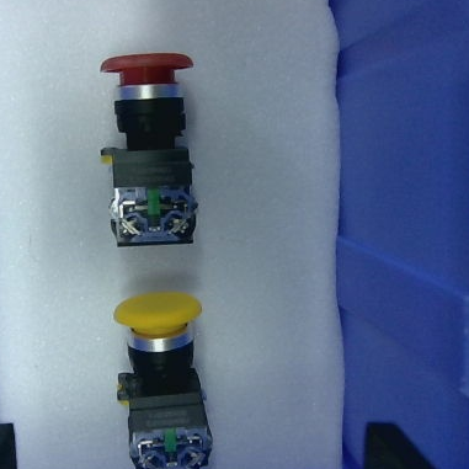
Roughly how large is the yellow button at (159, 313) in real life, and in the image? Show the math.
Actual size ≈ 3.9 cm
Opposite edges: (115, 319), (201, 308)
Size in the image = √((201 − 115)² + (319 − 308)²) = 87 px
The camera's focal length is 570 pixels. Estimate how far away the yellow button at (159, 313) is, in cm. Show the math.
Distance from the camera = focal length × actual size / size in the image = 570 × 3.9 / 87 = 25.6 cm
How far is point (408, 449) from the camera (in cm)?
12.9
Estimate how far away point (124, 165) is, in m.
0.24
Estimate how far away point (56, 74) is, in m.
0.26
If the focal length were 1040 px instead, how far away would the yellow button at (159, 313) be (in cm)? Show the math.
Distance from the camera = focal length × actual size / size in the image = 1040 × 3.9 / 87 = 46.6 cm
